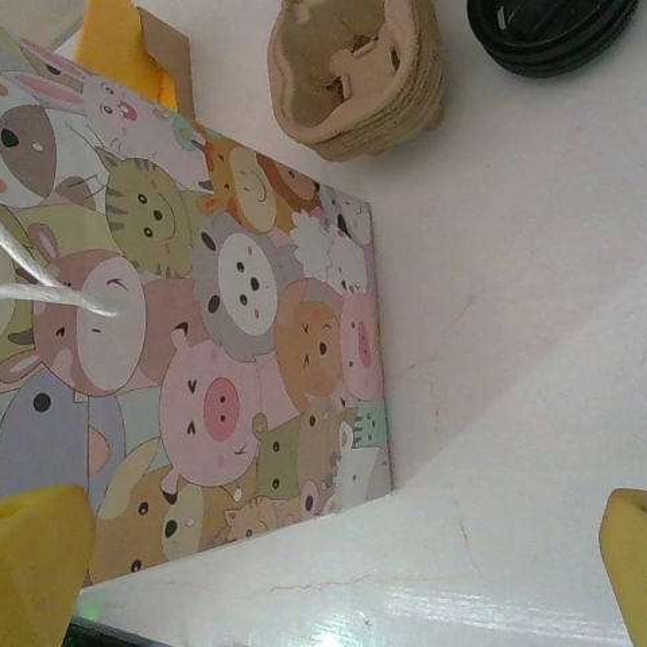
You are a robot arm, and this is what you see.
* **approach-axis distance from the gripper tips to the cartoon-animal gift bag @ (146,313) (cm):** 10
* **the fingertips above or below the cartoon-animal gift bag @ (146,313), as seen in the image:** below
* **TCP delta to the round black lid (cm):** right by 11, up by 8 and forward by 28
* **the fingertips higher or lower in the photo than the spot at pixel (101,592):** higher
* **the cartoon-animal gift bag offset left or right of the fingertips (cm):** left by 7
